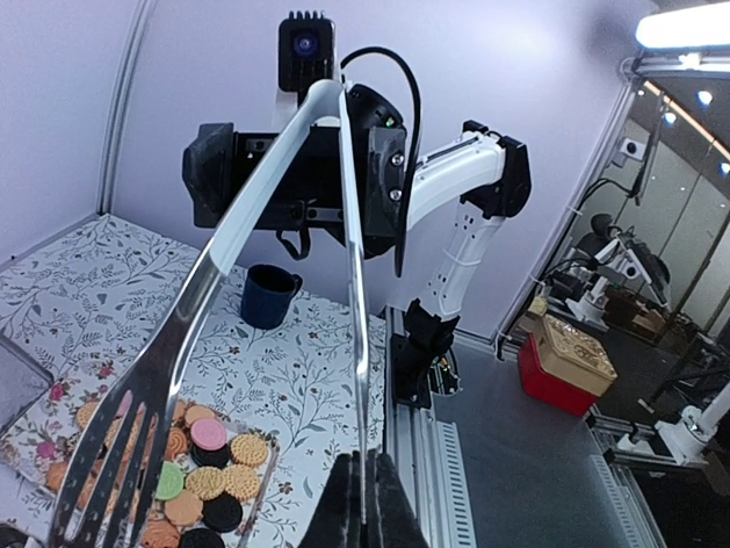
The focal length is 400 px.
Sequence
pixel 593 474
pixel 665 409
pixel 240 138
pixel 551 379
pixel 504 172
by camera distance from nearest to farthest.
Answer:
pixel 240 138, pixel 504 172, pixel 593 474, pixel 551 379, pixel 665 409

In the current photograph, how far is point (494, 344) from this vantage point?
932 millimetres

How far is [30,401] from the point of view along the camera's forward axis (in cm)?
34.5

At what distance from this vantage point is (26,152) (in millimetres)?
496

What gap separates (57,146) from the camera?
1.897 ft

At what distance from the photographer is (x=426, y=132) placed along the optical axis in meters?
0.741

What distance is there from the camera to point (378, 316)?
0.923m

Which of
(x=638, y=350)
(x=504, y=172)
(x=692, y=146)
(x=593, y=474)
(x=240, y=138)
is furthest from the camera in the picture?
(x=638, y=350)

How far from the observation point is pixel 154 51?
0.684 meters

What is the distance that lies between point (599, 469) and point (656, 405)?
3.155 metres

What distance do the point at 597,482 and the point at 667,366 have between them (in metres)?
4.598

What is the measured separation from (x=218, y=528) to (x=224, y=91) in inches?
30.01

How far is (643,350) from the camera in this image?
3.967 m

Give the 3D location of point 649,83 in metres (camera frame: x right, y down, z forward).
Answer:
(0.607, -0.404, 0.624)

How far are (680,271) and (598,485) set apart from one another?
4.664m

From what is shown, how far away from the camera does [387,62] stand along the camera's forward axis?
2.233ft

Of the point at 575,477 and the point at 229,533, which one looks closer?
the point at 229,533

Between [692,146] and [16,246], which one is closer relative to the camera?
[16,246]

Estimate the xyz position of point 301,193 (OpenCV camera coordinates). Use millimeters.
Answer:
(-41, -52, 251)

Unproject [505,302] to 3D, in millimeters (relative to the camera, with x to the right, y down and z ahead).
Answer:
(332, 68, 896)

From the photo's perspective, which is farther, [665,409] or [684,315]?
[684,315]

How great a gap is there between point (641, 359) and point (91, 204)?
15.957 ft

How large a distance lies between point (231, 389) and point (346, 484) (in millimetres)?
501
